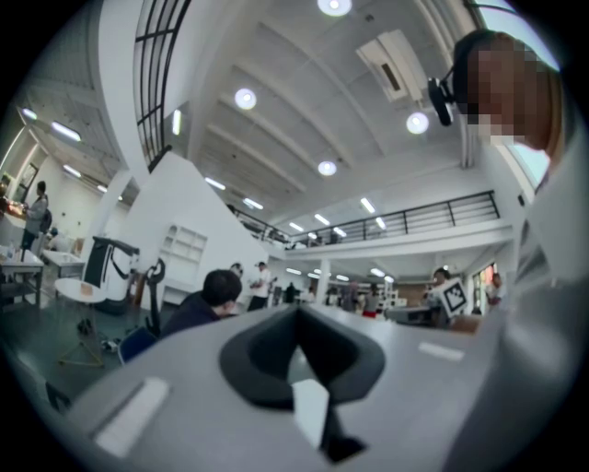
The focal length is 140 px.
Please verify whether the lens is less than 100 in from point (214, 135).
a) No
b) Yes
a
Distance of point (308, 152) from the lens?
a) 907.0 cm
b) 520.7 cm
b
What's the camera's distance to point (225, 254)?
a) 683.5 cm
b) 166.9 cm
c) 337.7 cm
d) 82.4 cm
c
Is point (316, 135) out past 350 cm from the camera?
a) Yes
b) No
a
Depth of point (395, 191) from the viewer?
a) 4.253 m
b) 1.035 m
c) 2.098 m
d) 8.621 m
a
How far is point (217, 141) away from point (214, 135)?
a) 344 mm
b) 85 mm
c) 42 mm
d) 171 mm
a
